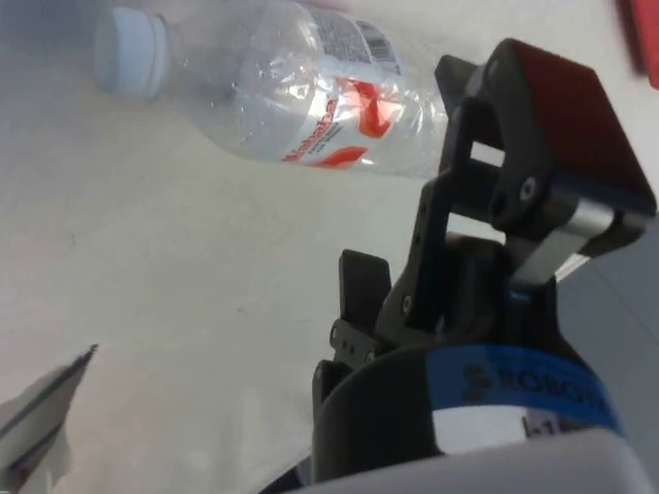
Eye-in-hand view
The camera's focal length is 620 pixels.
est. distance the spot at <28, 170> to the bottle seen at <309, 93> ... 143 mm
distance between the spot at <16, 160> and the spot at <168, 35> ... 107 mm
d(the spot at <28, 334>, the spot at <167, 231>) ... 110 mm
the bottle seen at <309, 93> z distance from camera ... 254 mm
direct distance the spot at <304, 161>–the spot at <186, 100> ... 61 mm
nearer to lens (the spot at <28, 170> / the spot at <186, 100>) ... the spot at <186, 100>
